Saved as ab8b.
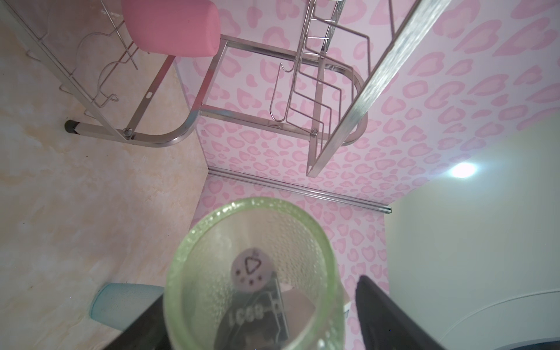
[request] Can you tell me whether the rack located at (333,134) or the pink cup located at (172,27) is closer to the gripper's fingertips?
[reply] rack
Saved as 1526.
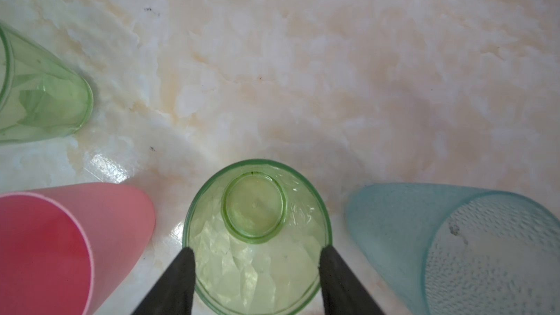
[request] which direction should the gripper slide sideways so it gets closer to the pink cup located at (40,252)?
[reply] left
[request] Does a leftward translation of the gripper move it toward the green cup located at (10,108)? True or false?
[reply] true
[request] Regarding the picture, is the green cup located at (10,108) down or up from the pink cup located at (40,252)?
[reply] up
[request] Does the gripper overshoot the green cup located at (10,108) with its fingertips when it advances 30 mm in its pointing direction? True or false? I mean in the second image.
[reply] false
